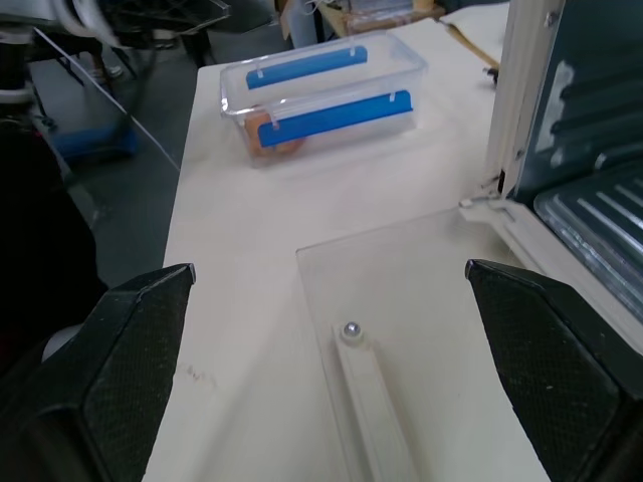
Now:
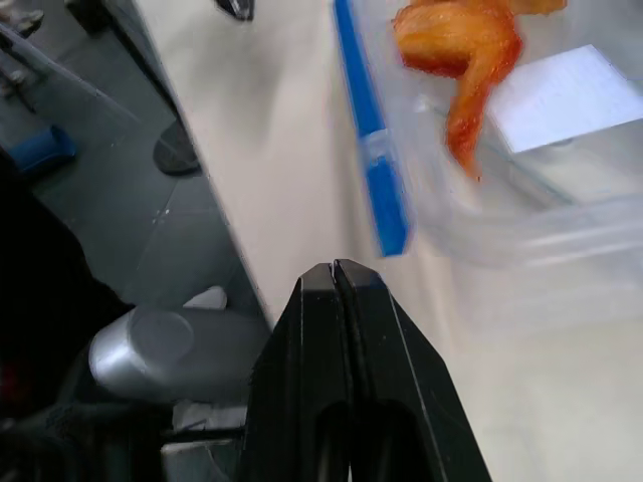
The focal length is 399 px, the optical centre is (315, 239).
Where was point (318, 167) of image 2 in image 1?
[234, 281]
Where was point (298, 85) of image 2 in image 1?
[259, 207]
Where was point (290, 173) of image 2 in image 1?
[215, 277]
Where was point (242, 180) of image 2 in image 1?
hidden
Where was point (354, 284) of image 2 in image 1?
on the gripper
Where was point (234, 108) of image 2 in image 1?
[209, 207]
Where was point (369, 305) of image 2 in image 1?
on the gripper
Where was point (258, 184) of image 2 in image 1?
hidden
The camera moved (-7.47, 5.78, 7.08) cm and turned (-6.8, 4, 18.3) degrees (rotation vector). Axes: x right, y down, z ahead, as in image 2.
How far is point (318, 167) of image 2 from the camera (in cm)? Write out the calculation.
In image 1: (234, 281)
Lens distortion: small
Without the rotation = (234, 281) rotated by (6.8, -4, -18.3) degrees = (216, 262)
Shift in x = 216 - 318 = -102 px
Pixels from centre = 216 - 315 = -99 px
Depth = (focal length * move right - pixels from centre * move ahead) / shift = (399 * (-7.47) - (-99) * 7.08) / (-102) = (-2980.53 - (-700.92)) / (-102) = -2279.61 / (-102) = 22.3 cm
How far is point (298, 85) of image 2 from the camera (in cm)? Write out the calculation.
In image 1: (259, 207)
Lens distortion: small
Without the rotation = (259, 207) rotated by (6.8, -4, -18.3) degrees = (215, 183)
Shift in y = 183 - 85 = 98 px
Pixels from centre = 183 - 239 = -56 px
Depth = (focal length * move down - pixels from centre * move ahead) / shift = (399 * 5.78 - (-56) * 7.08) / 98 = (2306.22 - (-396.48)) / 98 = 2702.7 / 98 = 27.6 cm
